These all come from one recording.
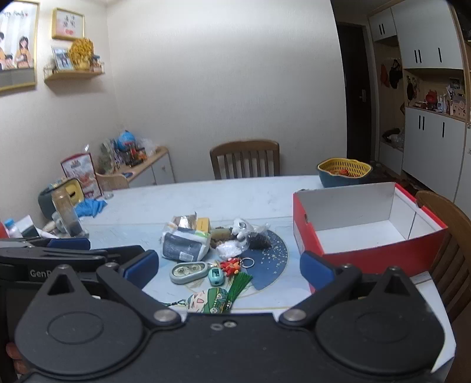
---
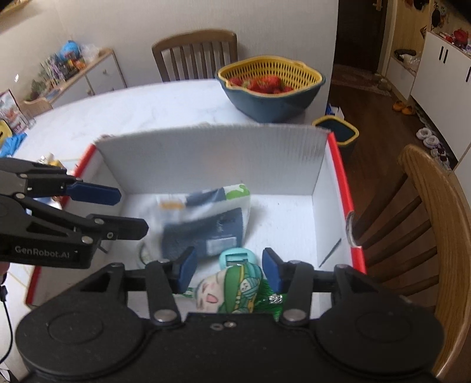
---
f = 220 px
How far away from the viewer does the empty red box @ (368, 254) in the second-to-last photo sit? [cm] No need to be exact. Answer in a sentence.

Seen from the camera, the empty red box @ (368, 254) in the second-to-last photo lies at a depth of 27 centimetres.

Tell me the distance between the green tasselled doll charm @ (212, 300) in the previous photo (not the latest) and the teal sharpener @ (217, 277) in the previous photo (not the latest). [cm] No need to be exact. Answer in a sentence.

The distance of the green tasselled doll charm @ (212, 300) in the previous photo (not the latest) from the teal sharpener @ (217, 277) in the previous photo (not the latest) is about 8 centimetres.

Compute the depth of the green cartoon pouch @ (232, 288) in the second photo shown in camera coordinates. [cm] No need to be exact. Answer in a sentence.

The range from the camera to the green cartoon pouch @ (232, 288) in the second photo shown is 19 centimetres.

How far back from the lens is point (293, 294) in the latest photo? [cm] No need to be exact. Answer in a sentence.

The camera's distance to point (293, 294) in the latest photo comes out to 7 centimetres.

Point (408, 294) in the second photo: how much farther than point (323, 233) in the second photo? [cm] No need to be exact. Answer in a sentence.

How much farther point (408, 294) in the second photo is than point (323, 233) in the second photo from the camera: 7 centimetres.

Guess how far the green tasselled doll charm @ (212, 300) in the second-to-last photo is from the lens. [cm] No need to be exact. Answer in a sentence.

The green tasselled doll charm @ (212, 300) in the second-to-last photo has a depth from the camera of 32 centimetres.

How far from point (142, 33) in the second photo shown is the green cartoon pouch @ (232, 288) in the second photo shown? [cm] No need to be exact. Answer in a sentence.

The 3D distance between the green cartoon pouch @ (232, 288) in the second photo shown and point (142, 33) in the second photo shown comes to 137 centimetres.

